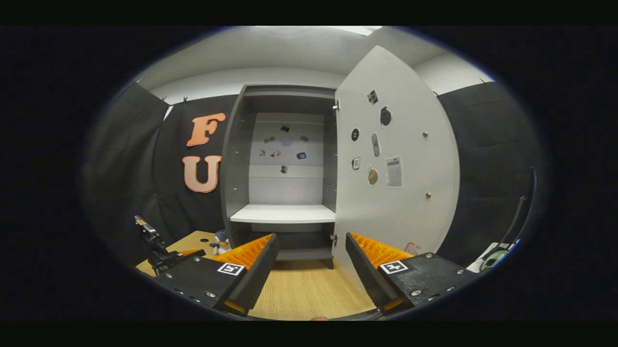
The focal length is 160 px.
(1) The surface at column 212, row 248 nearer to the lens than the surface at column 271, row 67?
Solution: yep
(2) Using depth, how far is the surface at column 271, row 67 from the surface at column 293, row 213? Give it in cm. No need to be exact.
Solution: about 193 centimetres
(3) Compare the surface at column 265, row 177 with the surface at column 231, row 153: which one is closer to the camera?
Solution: the surface at column 231, row 153
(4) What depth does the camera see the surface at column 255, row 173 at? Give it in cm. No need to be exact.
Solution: about 76 centimetres
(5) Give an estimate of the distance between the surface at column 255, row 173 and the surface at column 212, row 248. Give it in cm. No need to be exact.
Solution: about 56 centimetres
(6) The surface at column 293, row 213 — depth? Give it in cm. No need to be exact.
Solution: about 61 centimetres
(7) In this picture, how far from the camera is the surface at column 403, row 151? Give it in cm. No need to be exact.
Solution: about 20 centimetres
